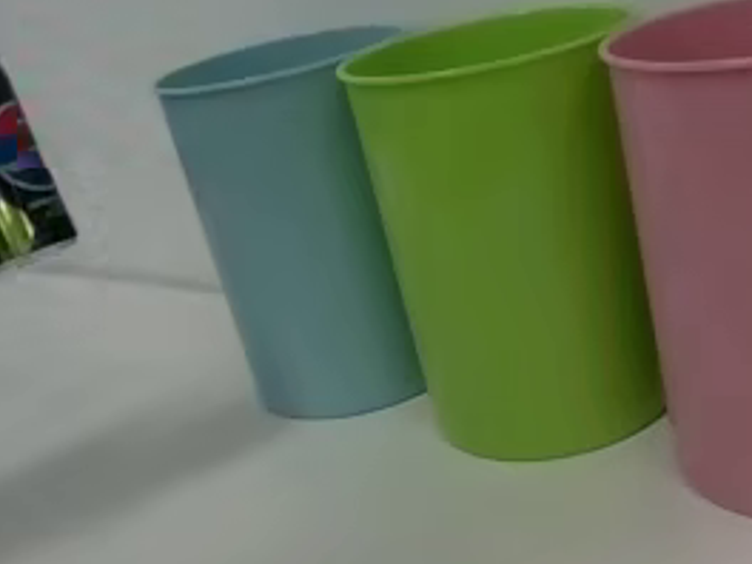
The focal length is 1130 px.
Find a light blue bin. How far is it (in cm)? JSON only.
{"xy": [309, 226], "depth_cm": 65.1}
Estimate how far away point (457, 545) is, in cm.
56.0
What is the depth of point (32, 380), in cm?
89.2
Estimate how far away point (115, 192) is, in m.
1.030
